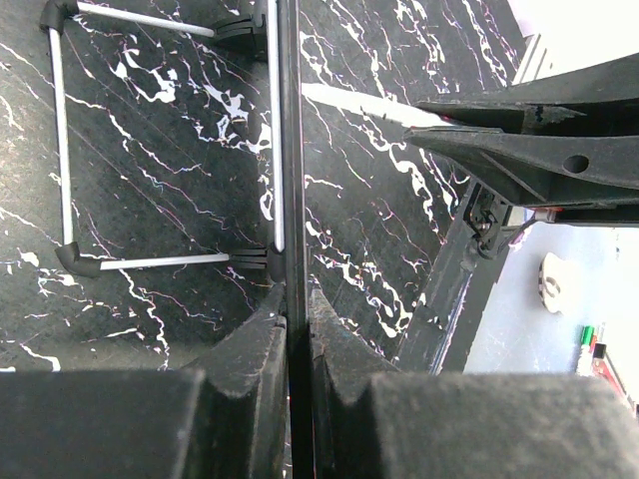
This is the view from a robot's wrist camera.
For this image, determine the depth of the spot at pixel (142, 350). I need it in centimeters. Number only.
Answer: 26.3
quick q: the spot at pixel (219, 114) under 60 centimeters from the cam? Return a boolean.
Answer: true
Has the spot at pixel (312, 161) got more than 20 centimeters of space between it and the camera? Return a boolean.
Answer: true
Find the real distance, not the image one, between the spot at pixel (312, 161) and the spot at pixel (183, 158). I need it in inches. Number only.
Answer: 4.6
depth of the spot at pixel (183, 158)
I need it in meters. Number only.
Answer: 0.286
